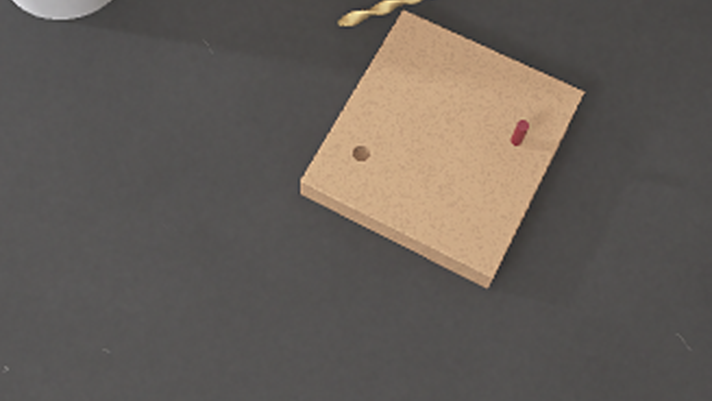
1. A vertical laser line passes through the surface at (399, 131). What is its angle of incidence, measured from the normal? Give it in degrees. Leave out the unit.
0
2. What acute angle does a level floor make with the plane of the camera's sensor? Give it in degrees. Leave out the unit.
23
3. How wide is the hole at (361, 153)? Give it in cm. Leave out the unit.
0.7
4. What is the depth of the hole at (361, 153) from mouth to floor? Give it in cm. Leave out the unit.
0.4
